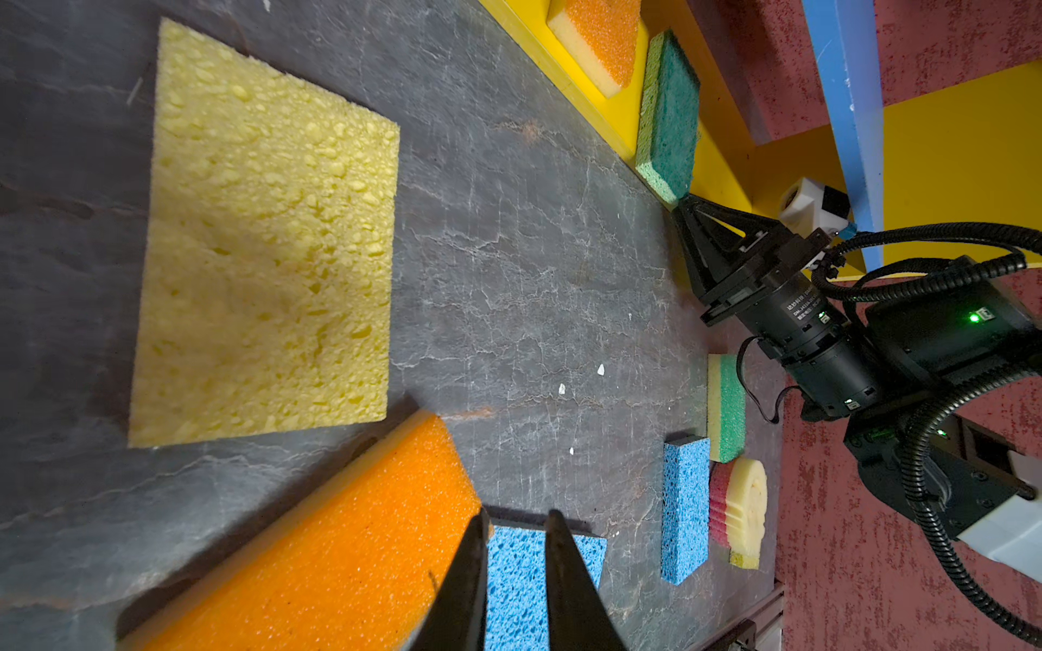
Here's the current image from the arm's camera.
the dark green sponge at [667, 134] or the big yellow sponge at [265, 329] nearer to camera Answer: The big yellow sponge is the nearer one.
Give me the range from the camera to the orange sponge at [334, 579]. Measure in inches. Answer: That's 5.4 inches.
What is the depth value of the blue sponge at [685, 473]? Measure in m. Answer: I'd estimate 0.356 metres.
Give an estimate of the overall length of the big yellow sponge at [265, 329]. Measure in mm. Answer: Maybe 118 millimetres.
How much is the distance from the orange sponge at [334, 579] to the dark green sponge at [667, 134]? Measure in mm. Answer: They're about 348 millimetres apart.
